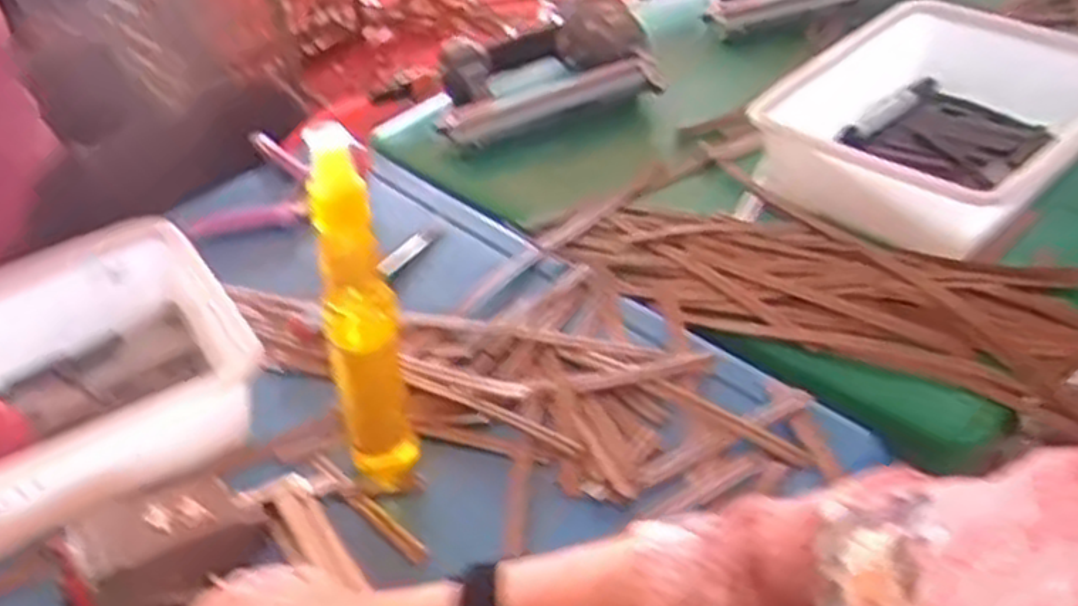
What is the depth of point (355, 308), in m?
0.55
